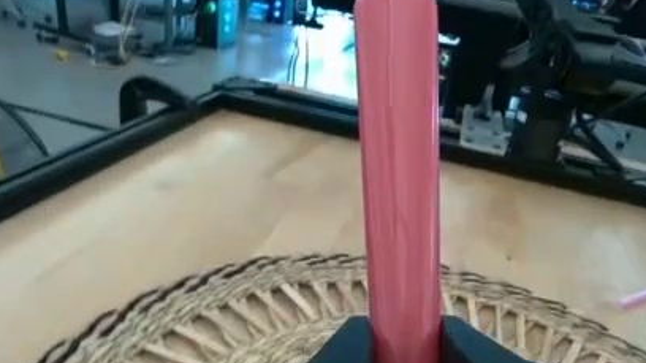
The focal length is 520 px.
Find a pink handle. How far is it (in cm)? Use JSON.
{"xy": [396, 7], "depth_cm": 9.2}
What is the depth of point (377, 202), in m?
0.099
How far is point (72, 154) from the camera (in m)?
0.401
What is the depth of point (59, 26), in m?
4.010
